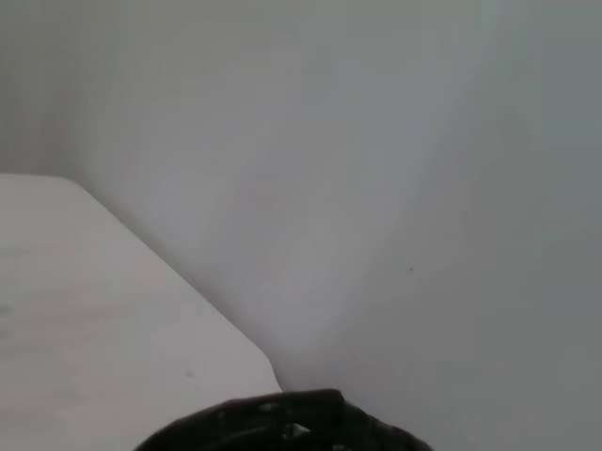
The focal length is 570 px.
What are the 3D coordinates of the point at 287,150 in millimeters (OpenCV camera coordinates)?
(-20, -76, 567)

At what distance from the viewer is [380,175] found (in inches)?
19.50

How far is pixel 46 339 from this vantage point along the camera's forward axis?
468 mm

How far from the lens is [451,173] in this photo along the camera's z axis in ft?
1.486

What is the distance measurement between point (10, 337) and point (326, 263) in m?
0.270

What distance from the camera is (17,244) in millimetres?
589

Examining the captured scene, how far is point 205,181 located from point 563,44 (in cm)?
39.3

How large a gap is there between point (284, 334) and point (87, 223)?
0.298 meters

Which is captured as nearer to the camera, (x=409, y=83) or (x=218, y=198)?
(x=409, y=83)

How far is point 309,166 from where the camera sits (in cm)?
54.7

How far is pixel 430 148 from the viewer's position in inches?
18.29

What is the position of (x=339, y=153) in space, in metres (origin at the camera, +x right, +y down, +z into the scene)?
(0.029, -0.068, 0.524)

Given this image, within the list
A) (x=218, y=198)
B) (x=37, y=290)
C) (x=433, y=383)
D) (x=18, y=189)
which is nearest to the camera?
(x=433, y=383)

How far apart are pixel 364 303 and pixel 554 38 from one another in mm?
257

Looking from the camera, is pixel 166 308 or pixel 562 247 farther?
pixel 166 308

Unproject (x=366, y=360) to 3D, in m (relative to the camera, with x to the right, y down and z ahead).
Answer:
(0.052, 0.118, 0.506)

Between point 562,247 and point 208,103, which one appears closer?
point 562,247

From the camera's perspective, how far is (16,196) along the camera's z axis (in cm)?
69.4

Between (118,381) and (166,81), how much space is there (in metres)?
0.386

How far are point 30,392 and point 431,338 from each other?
30.4 centimetres

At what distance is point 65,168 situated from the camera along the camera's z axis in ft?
2.841

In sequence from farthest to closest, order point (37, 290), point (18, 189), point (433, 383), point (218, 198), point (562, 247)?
1. point (18, 189)
2. point (218, 198)
3. point (37, 290)
4. point (433, 383)
5. point (562, 247)

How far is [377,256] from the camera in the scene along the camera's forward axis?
49.8 cm
